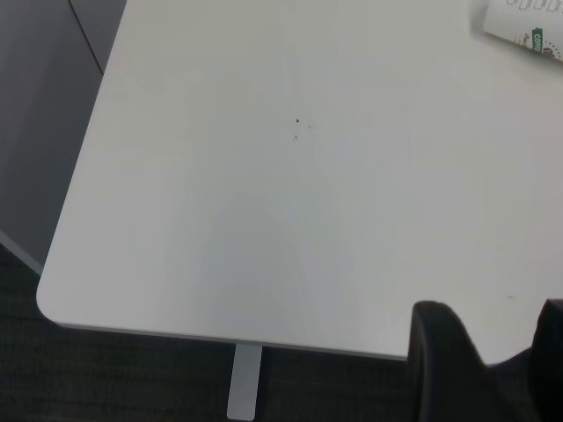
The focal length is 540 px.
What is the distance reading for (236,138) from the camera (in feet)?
1.80

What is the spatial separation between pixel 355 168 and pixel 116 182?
0.23 metres

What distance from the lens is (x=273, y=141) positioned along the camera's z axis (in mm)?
547

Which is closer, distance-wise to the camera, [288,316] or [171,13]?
[288,316]

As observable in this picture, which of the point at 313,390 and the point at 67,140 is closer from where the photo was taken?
the point at 67,140

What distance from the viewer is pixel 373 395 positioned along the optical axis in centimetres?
114.2

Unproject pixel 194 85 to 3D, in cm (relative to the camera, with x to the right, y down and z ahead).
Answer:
(-9.9, -14.1, 57.9)

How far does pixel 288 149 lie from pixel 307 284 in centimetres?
14.3

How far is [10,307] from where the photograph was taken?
124.0 cm

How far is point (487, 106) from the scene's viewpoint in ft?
1.84

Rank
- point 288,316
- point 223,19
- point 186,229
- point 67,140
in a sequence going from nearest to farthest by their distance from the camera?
point 288,316, point 186,229, point 223,19, point 67,140

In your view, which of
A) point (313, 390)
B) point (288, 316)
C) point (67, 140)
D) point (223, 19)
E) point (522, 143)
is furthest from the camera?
point (313, 390)

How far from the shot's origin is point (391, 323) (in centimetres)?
46.5

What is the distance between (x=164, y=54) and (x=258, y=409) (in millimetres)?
791

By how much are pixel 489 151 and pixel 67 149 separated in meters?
0.74

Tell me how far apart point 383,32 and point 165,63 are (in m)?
0.24

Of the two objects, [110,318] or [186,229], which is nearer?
[110,318]

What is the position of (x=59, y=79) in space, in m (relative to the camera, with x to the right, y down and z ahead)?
(-0.388, -0.236, 0.927)

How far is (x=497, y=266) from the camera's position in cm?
48.5

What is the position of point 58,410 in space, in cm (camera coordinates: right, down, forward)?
(-48.0, 40.5, 114.2)

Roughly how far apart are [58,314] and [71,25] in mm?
653

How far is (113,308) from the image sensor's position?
47.5 cm

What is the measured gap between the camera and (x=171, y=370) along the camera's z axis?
3.845 feet
